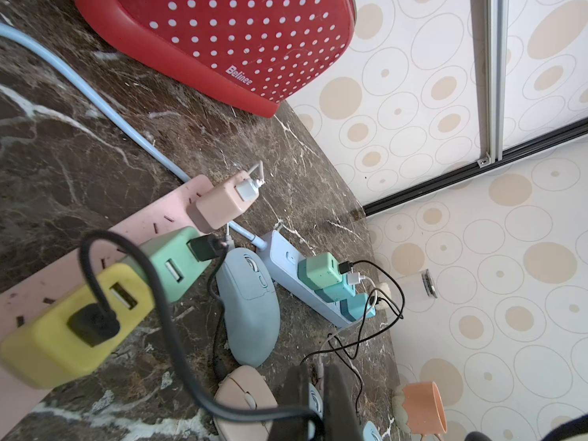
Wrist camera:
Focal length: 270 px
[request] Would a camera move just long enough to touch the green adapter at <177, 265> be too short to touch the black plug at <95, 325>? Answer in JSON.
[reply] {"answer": "no"}
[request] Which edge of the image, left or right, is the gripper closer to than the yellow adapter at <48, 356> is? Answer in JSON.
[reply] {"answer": "right"}
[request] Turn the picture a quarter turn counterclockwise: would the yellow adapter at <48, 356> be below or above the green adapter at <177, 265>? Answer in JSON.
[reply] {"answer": "below"}
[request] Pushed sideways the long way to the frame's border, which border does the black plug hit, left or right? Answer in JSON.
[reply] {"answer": "right"}
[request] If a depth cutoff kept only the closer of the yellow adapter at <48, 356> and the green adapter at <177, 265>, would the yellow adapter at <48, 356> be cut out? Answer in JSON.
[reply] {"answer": "no"}
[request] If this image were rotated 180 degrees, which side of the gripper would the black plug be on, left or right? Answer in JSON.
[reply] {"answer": "right"}
